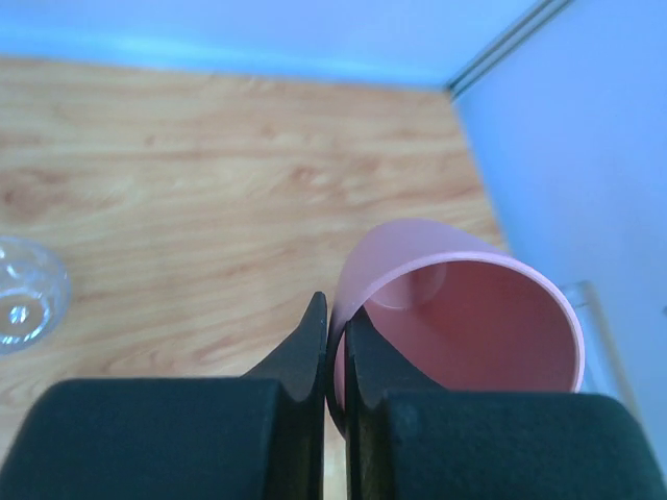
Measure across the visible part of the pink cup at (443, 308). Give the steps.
Physical size ≈ 6.7 cm
Endpoints: (330, 320), (564, 297)
Apparent size = √((564 − 330)² + (320 − 297)²) = 235 px
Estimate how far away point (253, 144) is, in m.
0.52
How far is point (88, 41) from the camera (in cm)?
45.3
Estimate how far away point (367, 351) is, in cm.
9.3
